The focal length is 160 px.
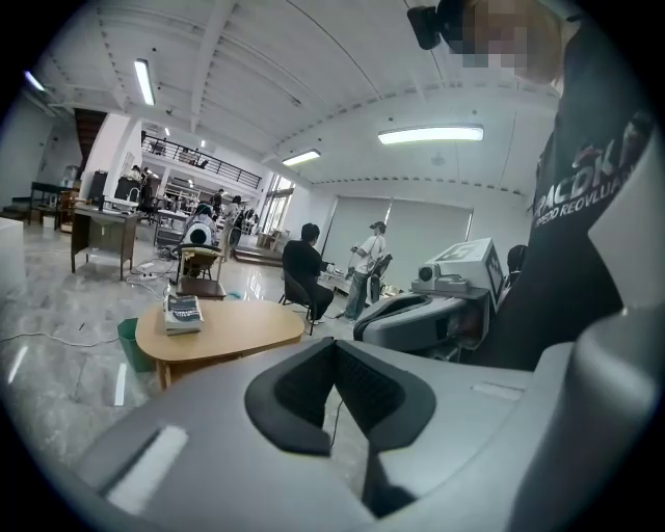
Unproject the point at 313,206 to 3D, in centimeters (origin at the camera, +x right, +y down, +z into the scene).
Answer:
(-60.6, -186.1, 499.8)

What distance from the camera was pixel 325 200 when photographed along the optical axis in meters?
4.67

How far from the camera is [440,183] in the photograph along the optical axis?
2.60 metres

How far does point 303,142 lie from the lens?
8.863 ft

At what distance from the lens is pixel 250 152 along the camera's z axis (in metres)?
3.35

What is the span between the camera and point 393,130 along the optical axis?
1433 millimetres

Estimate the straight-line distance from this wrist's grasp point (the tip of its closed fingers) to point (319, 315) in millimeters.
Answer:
1954

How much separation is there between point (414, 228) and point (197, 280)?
12.042 ft

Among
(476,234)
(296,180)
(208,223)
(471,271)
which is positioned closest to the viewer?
(471,271)

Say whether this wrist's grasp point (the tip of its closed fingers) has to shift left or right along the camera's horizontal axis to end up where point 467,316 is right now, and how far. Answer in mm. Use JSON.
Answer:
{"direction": "right", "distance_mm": 133}

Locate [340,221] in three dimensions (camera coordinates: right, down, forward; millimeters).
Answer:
(249, -1171, 4425)

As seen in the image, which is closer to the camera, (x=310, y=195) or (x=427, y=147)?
(x=427, y=147)

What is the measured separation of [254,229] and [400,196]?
23.077ft

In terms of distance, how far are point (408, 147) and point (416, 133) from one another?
32.93 inches

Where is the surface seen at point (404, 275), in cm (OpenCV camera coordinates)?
(155.3, 28.7, 315.2)

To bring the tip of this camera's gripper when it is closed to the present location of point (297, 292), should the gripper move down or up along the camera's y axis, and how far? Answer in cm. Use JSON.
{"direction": "down", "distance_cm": 25.8}

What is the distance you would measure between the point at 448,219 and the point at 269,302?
336.8cm

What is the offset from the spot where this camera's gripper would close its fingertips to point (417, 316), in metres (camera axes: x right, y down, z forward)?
(0.063, -0.009, 0.007)

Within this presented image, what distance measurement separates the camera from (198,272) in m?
1.90

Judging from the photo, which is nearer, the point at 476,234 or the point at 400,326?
the point at 400,326

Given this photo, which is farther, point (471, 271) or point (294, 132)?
point (294, 132)

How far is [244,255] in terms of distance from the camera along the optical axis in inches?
156.81

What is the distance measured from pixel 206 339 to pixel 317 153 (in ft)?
9.88

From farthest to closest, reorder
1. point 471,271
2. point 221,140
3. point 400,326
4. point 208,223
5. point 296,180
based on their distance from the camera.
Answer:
point 296,180 > point 221,140 > point 208,223 > point 471,271 > point 400,326

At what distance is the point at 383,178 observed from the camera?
332.4cm

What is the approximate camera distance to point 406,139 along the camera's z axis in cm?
146.7

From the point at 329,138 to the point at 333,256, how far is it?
291.4 centimetres
